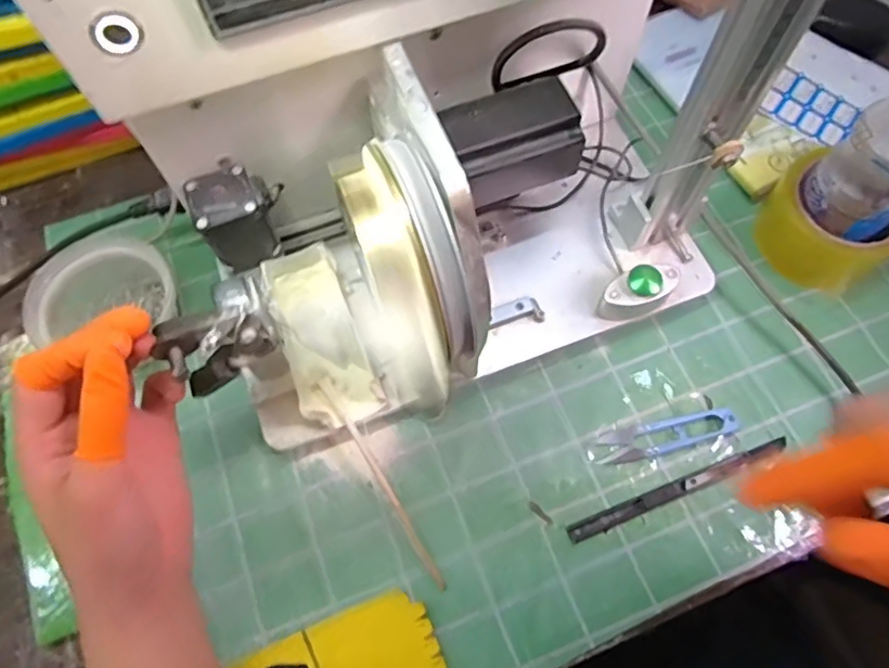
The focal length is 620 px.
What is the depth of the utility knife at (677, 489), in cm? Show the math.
Edges: (568, 537), (786, 443)
Real size across the view ≈ 16.2 cm
Apparent size = √((786 − 568)² + (537 − 443)²) = 237 px
Depth = focal length × real size / apparent size = 620 × 16.2 / 237 = 42.4 cm
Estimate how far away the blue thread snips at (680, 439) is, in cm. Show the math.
Edges: (588, 452), (739, 424)
Real size across the view ≈ 10.8 cm
Apparent size = √((739 − 588)² + (452 − 424)²) = 154 px
Depth = focal length × real size / apparent size = 620 × 10.8 / 154 = 43.5 cm
